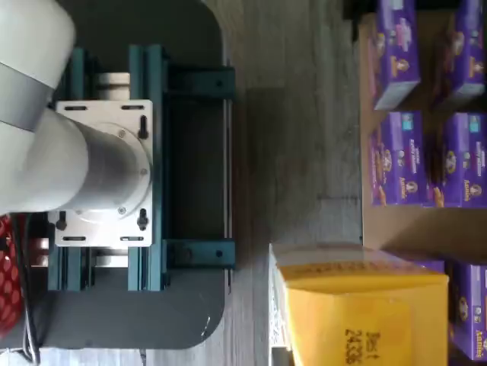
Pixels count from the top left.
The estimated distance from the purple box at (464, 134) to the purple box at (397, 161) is 0.099m.
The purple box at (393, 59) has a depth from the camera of 0.694m.
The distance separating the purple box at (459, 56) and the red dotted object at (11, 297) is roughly 0.732m.
